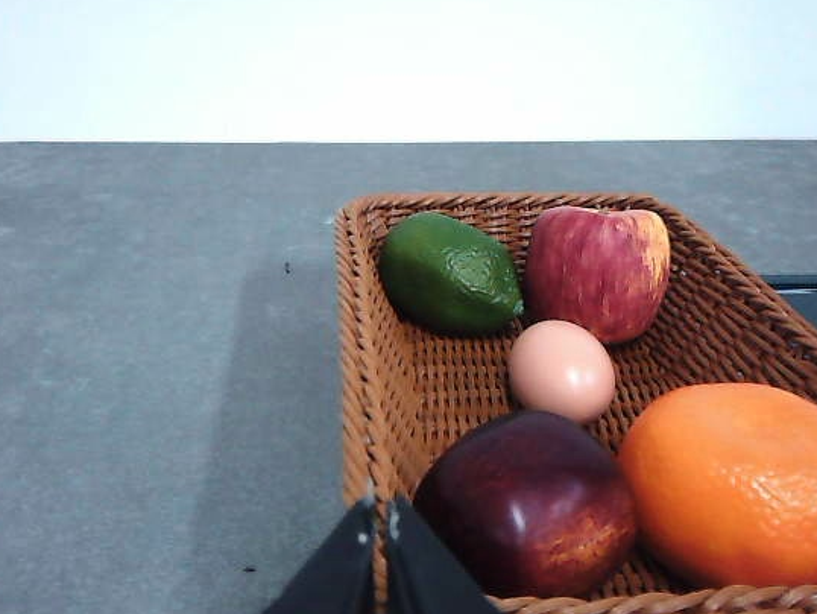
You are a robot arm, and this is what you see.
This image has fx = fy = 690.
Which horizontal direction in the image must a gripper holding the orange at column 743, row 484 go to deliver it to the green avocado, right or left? left
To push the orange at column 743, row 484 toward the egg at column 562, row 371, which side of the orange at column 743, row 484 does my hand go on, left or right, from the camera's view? right
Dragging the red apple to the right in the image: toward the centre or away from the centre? away from the centre
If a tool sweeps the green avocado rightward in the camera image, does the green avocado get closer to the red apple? yes
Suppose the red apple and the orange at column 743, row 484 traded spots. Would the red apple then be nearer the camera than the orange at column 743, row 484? yes
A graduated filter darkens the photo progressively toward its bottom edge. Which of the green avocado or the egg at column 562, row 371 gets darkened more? the egg
